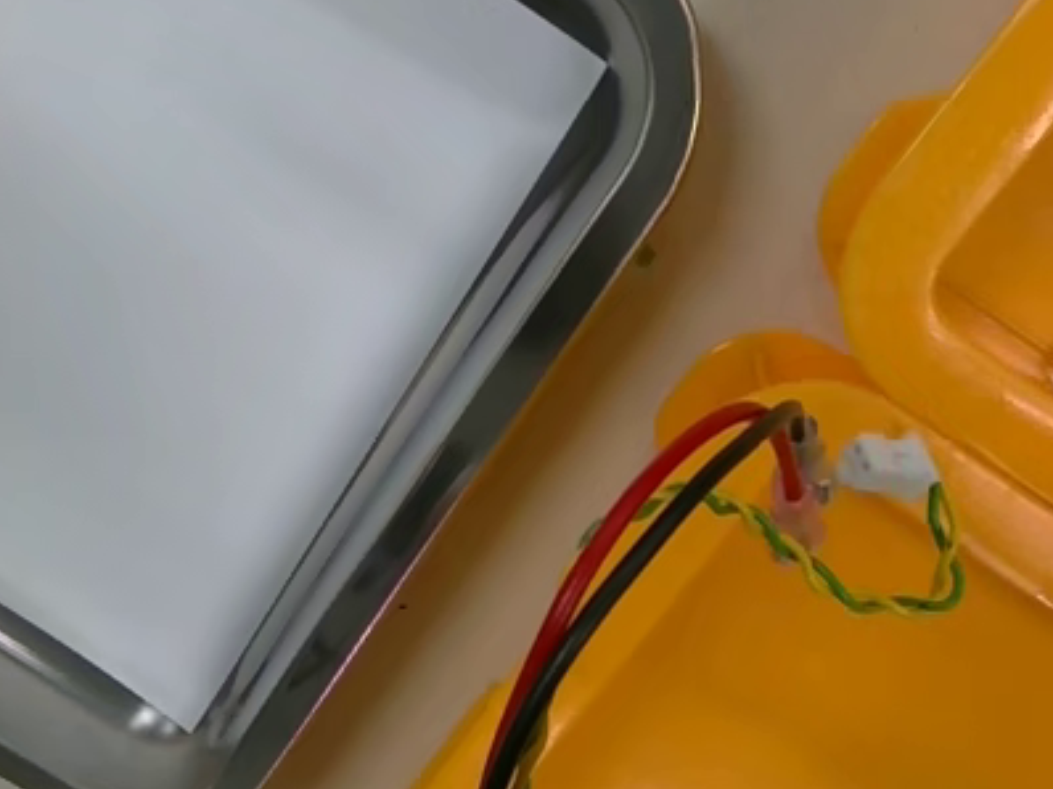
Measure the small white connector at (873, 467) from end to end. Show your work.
Physical size ≈ 1.6 cm
Opposite edges: (837, 467), (935, 467)
Size in pixels = 935 - 837 = 98 px
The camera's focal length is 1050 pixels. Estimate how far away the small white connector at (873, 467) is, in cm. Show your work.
Distance = focal length * physical size / size in pixels = 1050 * 1.6 / 98 = 17.1 cm
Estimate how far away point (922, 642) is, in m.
0.260
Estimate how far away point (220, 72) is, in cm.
23.5
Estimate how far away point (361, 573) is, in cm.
24.6
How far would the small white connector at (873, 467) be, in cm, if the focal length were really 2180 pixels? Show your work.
Distance = focal length * physical size / size in pixels = 2180 * 1.6 / 98 = 35.6 cm
